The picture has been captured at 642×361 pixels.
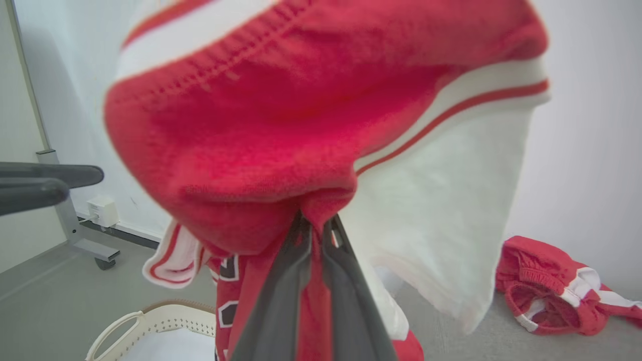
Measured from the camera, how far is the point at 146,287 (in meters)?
0.740

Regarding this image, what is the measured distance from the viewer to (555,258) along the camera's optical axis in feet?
0.888

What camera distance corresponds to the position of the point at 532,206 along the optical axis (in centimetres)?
50.3

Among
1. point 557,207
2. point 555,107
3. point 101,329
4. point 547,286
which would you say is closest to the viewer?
point 547,286

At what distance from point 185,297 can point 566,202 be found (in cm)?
98.1

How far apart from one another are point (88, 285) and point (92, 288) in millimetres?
25

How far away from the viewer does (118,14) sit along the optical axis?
0.604 meters

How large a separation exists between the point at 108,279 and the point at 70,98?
603 millimetres

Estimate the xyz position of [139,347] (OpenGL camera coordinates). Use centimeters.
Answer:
(-37.4, -30.9, -48.8)

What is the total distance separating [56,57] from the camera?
0.709 metres

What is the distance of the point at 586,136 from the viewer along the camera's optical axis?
1.409ft

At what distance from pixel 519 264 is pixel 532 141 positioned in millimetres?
301

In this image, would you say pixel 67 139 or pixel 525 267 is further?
pixel 67 139

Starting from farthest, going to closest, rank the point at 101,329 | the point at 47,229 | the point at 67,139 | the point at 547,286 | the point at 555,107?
1. the point at 67,139
2. the point at 47,229
3. the point at 101,329
4. the point at 555,107
5. the point at 547,286

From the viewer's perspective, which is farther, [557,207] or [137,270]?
[137,270]

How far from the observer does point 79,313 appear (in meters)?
0.633

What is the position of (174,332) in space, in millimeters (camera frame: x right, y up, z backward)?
(-328, -302, -540)

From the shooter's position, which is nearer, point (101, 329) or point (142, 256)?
point (101, 329)

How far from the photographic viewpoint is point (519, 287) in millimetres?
302

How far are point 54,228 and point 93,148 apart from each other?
0.286 metres

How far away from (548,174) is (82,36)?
4.066 feet

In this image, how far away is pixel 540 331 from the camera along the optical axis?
281 millimetres

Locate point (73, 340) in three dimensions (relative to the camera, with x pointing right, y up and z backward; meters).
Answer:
(-0.612, -0.351, -0.567)
